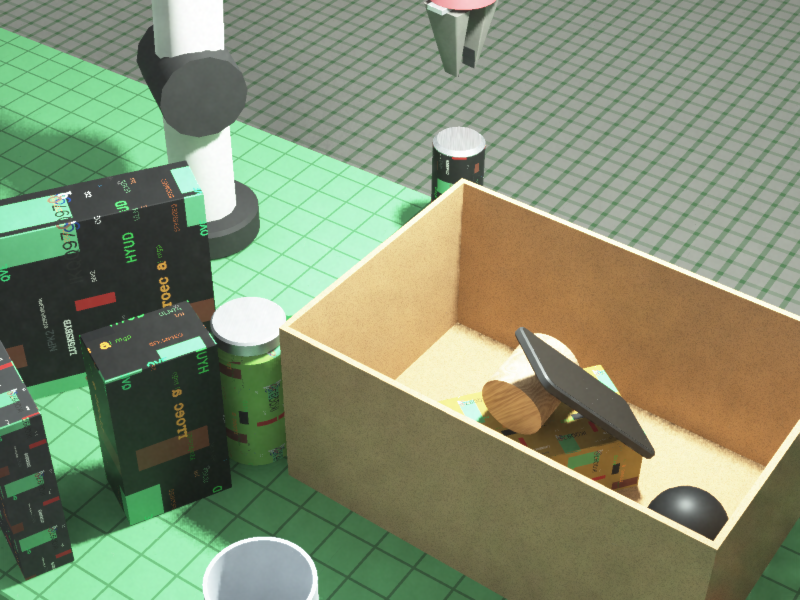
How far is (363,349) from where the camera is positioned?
1183mm

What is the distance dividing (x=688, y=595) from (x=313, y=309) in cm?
36.9

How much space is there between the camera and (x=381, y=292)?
3.835 ft

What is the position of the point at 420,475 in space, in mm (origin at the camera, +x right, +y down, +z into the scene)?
(16, 138, 1050)

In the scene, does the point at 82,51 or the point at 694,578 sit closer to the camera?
the point at 694,578

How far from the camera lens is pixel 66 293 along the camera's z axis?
46.47 inches

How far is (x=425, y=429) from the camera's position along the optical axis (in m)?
1.015

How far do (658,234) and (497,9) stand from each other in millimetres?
964

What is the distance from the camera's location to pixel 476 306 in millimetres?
1295

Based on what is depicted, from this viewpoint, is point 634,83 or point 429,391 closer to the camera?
point 429,391

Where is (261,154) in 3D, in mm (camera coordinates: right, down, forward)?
(-161, -169, 1557)

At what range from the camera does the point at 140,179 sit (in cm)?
118.9

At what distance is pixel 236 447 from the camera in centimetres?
116.0

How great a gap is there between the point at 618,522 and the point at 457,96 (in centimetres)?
215.0

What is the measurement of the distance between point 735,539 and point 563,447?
0.205 meters

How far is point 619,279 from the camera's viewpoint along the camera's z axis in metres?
1.165

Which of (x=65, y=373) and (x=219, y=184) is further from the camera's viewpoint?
(x=219, y=184)
